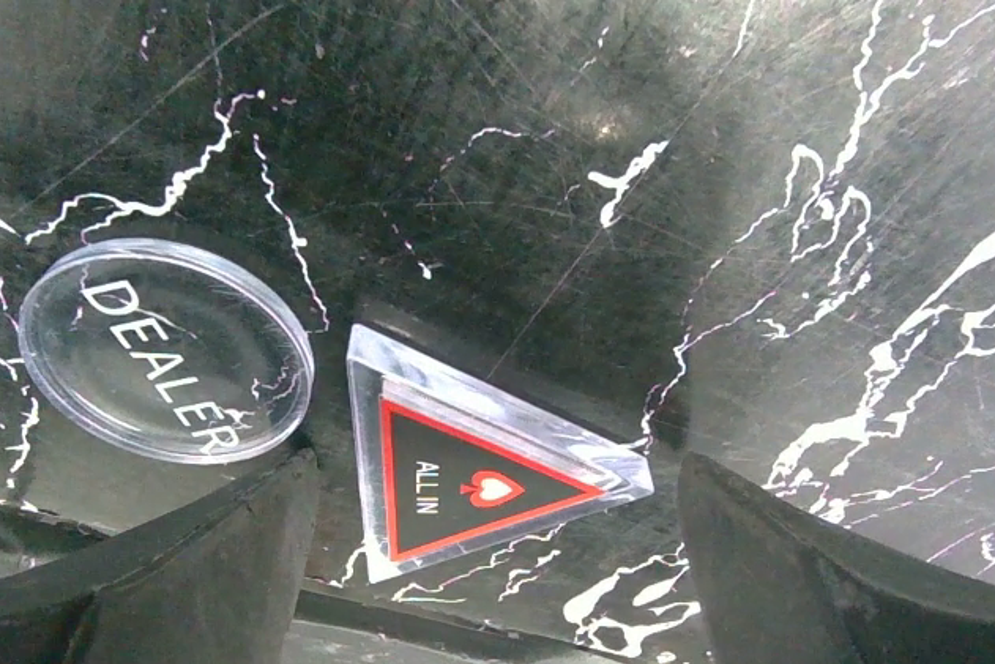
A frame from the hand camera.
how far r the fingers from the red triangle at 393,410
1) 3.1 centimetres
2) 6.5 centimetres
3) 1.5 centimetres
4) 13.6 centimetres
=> 1) 3.1 centimetres
